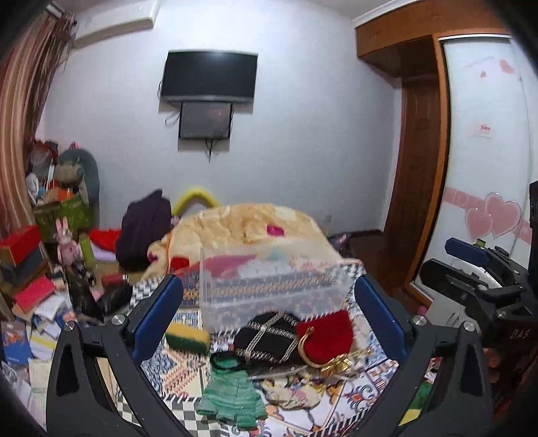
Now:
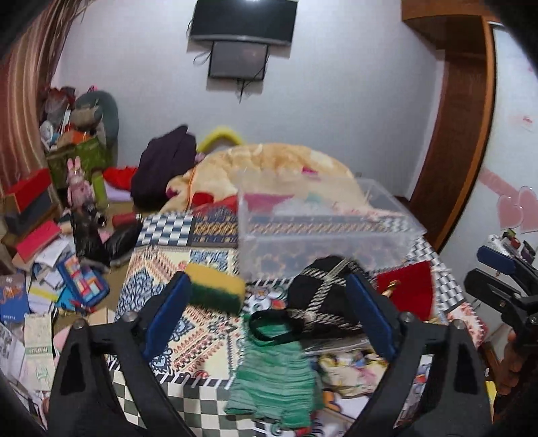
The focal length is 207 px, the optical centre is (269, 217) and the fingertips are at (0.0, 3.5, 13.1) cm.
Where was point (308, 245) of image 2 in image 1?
[258, 303]
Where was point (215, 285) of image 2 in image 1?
[188, 336]
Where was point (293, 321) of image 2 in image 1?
[239, 358]
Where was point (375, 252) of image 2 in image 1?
[318, 301]
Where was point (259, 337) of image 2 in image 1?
[218, 368]
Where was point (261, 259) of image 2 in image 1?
[221, 316]
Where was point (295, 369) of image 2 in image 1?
[242, 388]
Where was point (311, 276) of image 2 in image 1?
[251, 328]
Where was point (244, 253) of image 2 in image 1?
[206, 314]
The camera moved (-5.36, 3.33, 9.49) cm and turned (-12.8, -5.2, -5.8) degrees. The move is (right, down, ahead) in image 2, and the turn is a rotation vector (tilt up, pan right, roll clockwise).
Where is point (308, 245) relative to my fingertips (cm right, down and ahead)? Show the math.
In image 1: (258, 303)
Lens distortion: too large to triangulate
Depth ≈ 20.8 cm
Right of the camera = (x - centre x) · depth / focal length = (308 - 269) · 20.8 / 207 = 3.9 cm
Down from the camera = (y - centre y) · depth / focal length = (245 - 217) · 20.8 / 207 = 2.8 cm
From the fingertips = (right, down, depth) - fingertips = (3.9, 2.8, 20.8) - (0.0, 3.5, 13.1) = (3.9, -0.7, 7.7) cm
Between the fingers? no
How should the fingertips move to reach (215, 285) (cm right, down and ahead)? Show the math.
In image 1: (188, 336)
Lens distortion: too large to triangulate
Depth ≈ 18.9 cm
Right of the camera ≈ -5.3 cm
Down from the camera ≈ 6.7 cm
From the fingertips = (right, down, depth) - fingertips = (-5.3, 6.7, 18.9) - (0.0, 3.5, 13.1) = (-5.3, 3.2, 5.8) cm
Between the fingers? no
